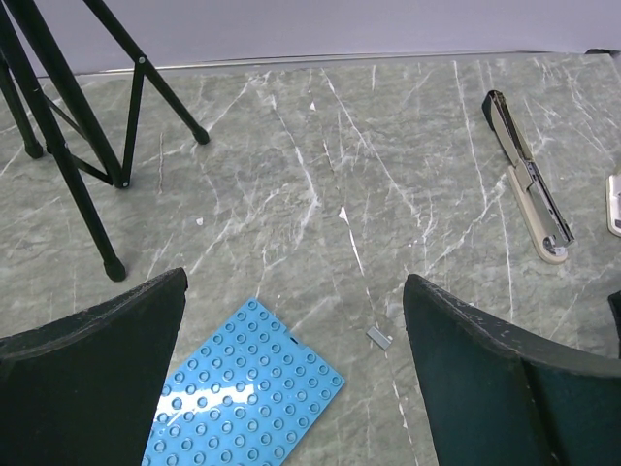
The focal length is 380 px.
> distance gripper fingertips→the blue studded plate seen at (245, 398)?
The blue studded plate is 9.7 inches away.
> In order to align with the tripod, should the arm translate left or right?
I'd say left.
> How much reach is still needed along the approach axis to get level with the tripod?
That'd be 9.3 inches.
